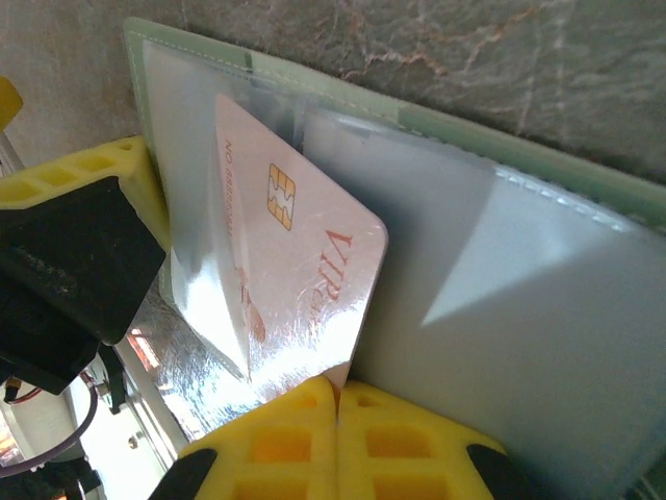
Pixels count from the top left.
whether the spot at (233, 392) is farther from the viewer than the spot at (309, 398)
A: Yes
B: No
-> A: Yes
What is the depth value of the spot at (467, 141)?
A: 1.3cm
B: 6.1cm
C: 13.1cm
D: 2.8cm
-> B: 6.1cm
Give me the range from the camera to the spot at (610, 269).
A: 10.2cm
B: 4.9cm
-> B: 4.9cm
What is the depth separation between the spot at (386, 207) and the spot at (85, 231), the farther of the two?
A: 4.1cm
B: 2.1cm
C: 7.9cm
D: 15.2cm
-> A: 4.1cm
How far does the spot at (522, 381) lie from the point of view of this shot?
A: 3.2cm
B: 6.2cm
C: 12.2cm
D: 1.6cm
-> B: 6.2cm
